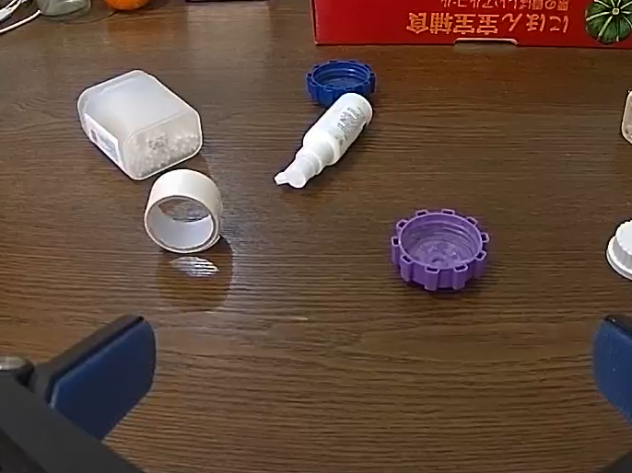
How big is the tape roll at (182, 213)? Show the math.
Real size ≈ 5.1 cm
Edges: (183, 168), (183, 252)
Apparent size = 252 - 168 = 84 px
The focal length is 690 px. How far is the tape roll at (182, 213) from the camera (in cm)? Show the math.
Distance = focal length * real size / apparent size = 690 * 5.1 / 84 = 41.9 cm
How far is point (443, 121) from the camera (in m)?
0.536
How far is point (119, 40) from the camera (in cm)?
66.7
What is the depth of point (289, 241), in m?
0.418
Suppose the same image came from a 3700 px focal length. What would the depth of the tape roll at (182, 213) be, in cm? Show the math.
Distance = focal length * real size / apparent size = 3700 * 5.1 / 84 = 224.6 cm
